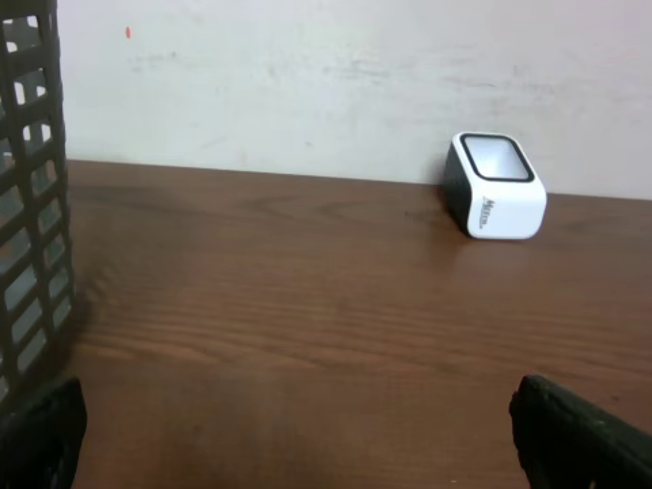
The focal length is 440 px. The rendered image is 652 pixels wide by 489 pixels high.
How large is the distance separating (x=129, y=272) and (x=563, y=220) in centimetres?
52.3

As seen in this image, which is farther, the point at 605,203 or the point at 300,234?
the point at 605,203

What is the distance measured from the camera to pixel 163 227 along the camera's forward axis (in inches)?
18.27

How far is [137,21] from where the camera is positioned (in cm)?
50.8

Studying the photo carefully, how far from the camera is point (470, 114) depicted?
1.948ft

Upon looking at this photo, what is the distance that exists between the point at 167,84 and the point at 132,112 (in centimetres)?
6.2

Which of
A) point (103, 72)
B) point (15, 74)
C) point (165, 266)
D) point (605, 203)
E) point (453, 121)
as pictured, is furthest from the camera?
point (605, 203)

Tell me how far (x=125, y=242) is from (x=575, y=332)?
42.7 cm

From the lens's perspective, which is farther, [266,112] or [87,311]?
[266,112]

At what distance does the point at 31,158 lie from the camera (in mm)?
212

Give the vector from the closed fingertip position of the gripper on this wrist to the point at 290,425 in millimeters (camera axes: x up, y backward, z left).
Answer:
(-82, -185, 16)

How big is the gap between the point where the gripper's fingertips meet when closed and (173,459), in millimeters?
198

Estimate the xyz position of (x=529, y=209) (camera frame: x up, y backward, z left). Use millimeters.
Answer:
(38, -500, -223)

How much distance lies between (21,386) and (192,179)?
1.241ft

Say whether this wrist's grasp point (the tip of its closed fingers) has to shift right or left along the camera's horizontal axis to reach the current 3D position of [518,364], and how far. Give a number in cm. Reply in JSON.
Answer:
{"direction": "right", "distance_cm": 15.6}

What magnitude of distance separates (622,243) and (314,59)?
1.420 feet

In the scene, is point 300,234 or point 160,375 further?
point 300,234

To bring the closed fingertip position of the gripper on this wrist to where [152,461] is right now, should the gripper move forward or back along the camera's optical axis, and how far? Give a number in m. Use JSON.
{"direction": "forward", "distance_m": 0.153}

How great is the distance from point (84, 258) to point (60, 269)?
0.16 m

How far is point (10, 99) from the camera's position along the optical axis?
0.19 m

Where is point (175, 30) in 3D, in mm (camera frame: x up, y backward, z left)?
(257, -517, 181)

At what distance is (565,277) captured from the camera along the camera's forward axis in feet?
1.53

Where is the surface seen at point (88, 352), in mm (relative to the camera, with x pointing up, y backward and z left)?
(-79, -309, 173)

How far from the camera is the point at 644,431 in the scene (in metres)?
0.31

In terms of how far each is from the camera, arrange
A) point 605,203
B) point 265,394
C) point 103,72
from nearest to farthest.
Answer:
1. point 265,394
2. point 103,72
3. point 605,203

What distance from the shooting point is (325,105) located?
574mm

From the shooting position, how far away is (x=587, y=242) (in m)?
0.54
